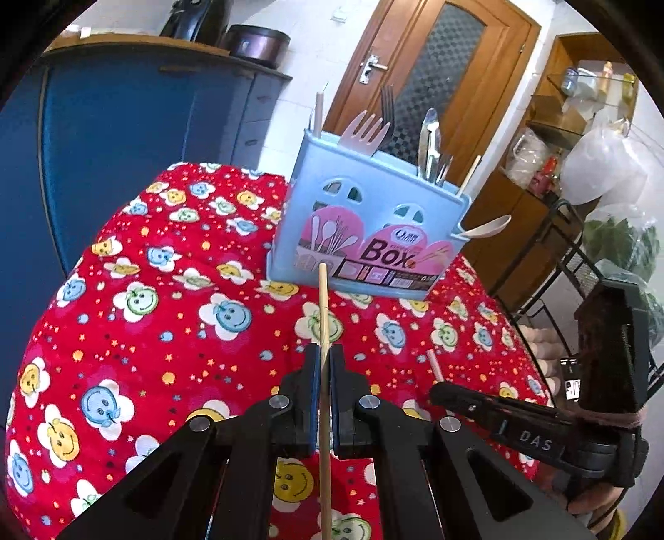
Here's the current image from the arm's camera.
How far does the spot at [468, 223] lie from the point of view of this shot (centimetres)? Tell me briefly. 122.4 centimetres or so.
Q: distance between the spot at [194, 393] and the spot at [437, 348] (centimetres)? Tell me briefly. I get 22.8 centimetres.
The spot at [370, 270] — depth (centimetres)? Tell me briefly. That's 24.1 centimetres.
